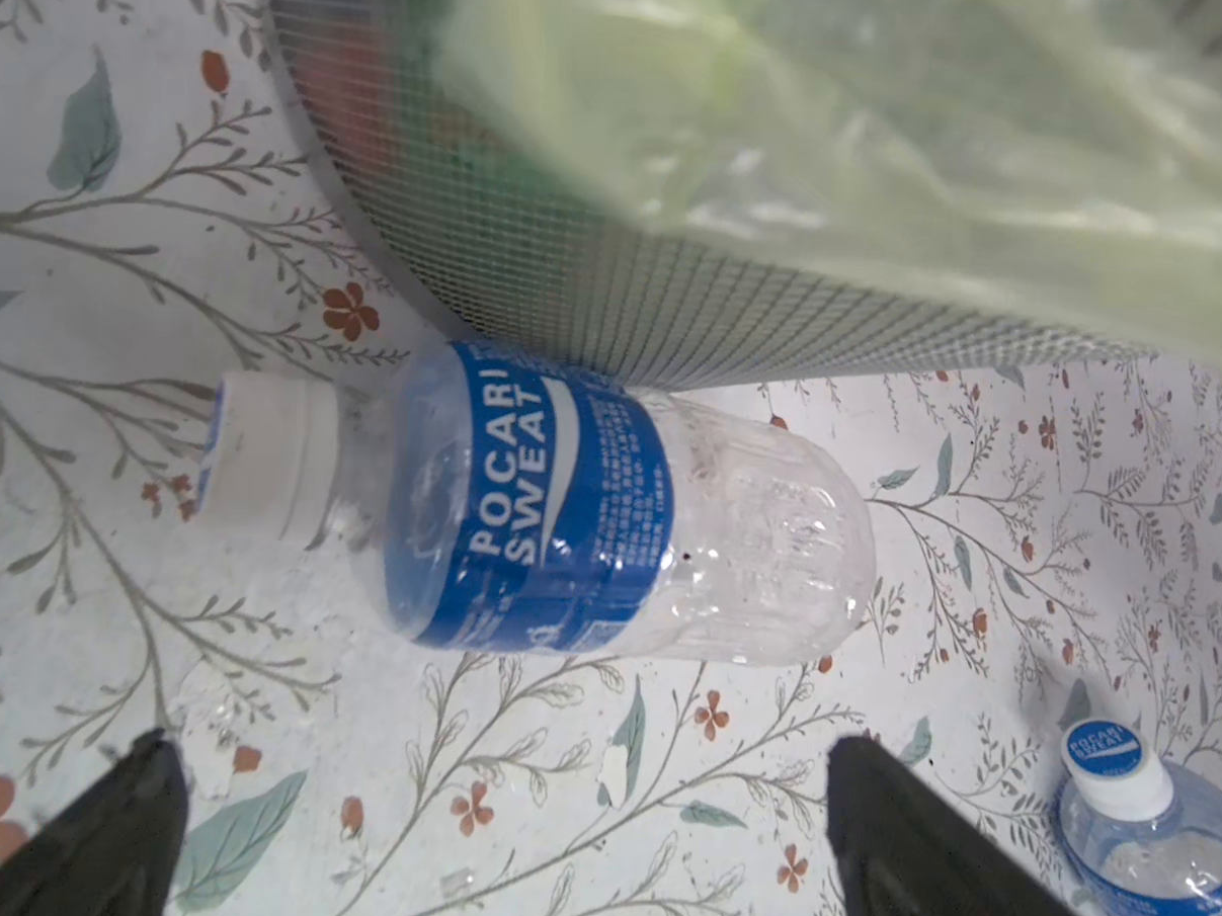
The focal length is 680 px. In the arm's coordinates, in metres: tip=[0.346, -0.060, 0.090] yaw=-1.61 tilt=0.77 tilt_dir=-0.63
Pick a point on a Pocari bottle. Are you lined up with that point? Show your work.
Pocari bottle: pixel (542, 510)
Where the gripper would land if lowered vertically: (367, 654)
Offset right in the image ~ 0.013 m
Offset up in the image ~ 0.034 m
Image right, in the arm's axes = (cos(yaw), sin(yaw)) = (cos(-1.61), sin(-1.61)) = (-0.039, -0.999)
Image up, in the arm's axes = (-sin(yaw), cos(yaw)) = (0.999, -0.039)
Move = offset right * image right + offset up * image up = 0.013 * (-0.039, -0.999) + 0.034 * (0.999, -0.039) = (0.033, -0.014) m
Goal = tip + move = (0.346, -0.060) + (0.033, -0.014) = (0.379, -0.074) m
Distance to move = sqrt(0.033**2 + (-0.014)**2) = 0.036 m
Lined up (within 0.02 m)? 0.036 >= 0.02, so no
